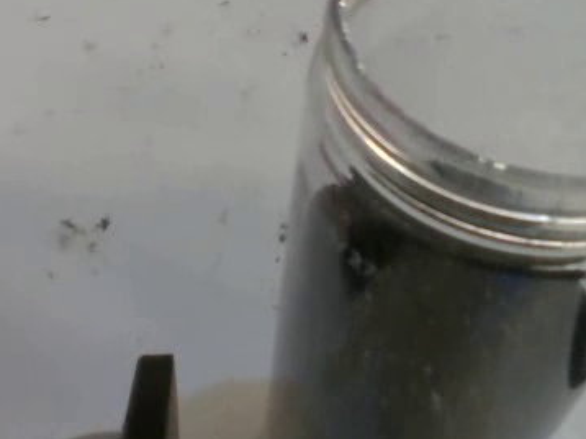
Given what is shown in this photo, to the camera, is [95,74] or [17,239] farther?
[95,74]

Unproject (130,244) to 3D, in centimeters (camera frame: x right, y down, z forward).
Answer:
(-5.4, 0.8, 32.5)

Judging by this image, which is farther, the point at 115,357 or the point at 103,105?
the point at 103,105

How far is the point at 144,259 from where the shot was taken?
1.056ft

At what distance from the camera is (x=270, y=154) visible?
350mm

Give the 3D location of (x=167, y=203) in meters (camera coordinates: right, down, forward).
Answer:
(-0.043, -0.005, 0.335)

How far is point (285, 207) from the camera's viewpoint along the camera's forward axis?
1.107 ft

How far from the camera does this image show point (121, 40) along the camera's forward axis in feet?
1.242

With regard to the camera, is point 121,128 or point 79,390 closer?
point 79,390

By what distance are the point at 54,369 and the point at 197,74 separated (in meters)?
0.130

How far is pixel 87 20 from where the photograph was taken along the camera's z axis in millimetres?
384

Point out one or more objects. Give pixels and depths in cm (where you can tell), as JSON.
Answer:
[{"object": "table", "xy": [10, 64], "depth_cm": 36.8}, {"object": "jar", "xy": [486, 312]}]

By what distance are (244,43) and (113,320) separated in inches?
5.11

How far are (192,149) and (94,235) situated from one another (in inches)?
1.92

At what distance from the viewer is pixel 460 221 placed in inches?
5.89

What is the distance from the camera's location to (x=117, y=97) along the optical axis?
0.362 meters

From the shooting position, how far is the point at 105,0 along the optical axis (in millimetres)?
391
